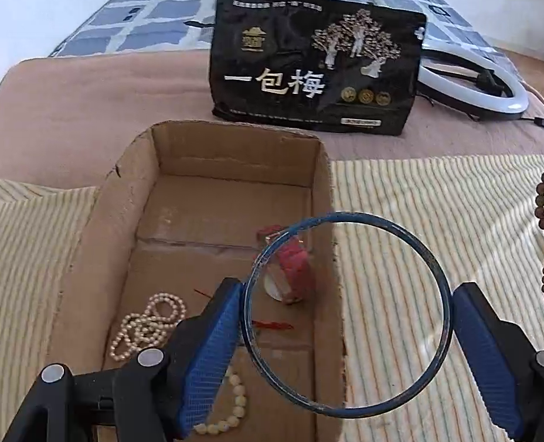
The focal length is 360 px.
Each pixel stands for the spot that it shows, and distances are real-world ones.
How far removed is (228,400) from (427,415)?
0.467 ft

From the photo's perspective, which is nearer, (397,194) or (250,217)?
(250,217)

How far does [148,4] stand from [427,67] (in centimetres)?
65.9

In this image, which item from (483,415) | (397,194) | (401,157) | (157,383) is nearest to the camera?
(157,383)

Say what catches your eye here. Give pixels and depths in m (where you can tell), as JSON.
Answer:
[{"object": "red watch strap", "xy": [293, 269], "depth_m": 0.233}, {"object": "striped cloth", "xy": [463, 187], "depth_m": 0.362}, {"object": "cream bead bracelet", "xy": [234, 404]}, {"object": "black snack bag", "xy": [316, 75], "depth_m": 0.379}, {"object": "open cardboard box", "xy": [328, 199], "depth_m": 0.266}, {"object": "pearl strand", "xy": [149, 327]}]

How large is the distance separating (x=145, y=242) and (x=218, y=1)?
0.258 metres

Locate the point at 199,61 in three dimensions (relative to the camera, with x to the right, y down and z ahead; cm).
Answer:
(-11.7, -23.4, 50.0)

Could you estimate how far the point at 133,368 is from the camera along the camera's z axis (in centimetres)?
7.7

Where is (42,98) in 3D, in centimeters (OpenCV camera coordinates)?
(-35.2, -16.6, 43.6)

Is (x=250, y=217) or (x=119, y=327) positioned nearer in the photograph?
(x=119, y=327)

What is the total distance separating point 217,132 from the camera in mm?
316

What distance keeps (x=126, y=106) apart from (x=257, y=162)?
0.223 metres

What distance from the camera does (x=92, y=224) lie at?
247 millimetres

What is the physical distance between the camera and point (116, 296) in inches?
10.52

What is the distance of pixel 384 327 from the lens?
26.5 centimetres

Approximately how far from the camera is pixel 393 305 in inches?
10.89

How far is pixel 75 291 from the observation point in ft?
0.714

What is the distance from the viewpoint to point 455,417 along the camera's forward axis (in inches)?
8.54
